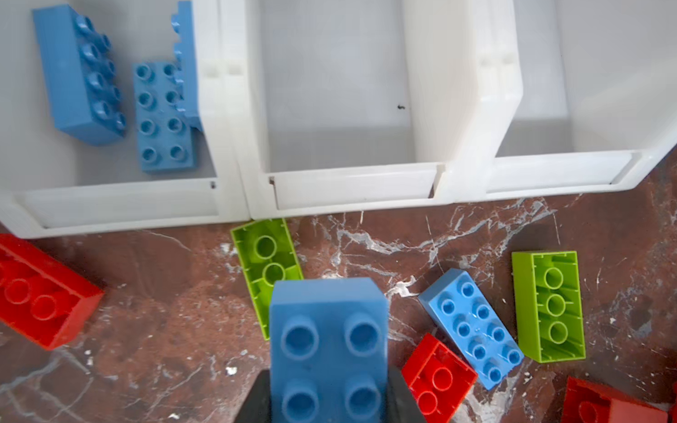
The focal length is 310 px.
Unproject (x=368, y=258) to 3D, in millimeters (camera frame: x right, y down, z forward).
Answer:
(20, 30, 209)

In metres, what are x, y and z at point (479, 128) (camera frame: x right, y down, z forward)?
(0.067, -0.037, 0.148)

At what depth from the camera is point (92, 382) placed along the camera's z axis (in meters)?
0.182

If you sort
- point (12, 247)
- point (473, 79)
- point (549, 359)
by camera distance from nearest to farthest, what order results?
point (473, 79)
point (12, 247)
point (549, 359)

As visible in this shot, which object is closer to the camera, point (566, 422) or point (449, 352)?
point (449, 352)

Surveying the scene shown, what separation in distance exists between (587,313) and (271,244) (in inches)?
9.00

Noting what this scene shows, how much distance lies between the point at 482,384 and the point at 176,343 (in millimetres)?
195

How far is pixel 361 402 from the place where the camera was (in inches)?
3.20

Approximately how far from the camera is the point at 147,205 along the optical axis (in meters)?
0.155

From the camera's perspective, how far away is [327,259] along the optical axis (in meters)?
0.205

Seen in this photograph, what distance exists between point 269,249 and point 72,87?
132mm

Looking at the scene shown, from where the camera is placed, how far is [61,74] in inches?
6.21

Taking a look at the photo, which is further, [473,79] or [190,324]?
[190,324]

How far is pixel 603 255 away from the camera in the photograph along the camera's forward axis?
0.230 metres

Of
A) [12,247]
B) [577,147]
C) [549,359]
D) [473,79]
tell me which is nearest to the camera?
[473,79]

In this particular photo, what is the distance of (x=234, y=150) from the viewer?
0.137 meters

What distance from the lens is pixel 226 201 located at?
0.517 ft

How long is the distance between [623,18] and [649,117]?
0.061m

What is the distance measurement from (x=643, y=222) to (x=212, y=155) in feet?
0.994

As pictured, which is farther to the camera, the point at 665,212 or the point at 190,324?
the point at 665,212

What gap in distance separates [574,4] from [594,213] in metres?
0.140

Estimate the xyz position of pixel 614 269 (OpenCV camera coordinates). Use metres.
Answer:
(0.202, 0.040, 0.230)

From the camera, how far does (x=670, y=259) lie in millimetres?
236
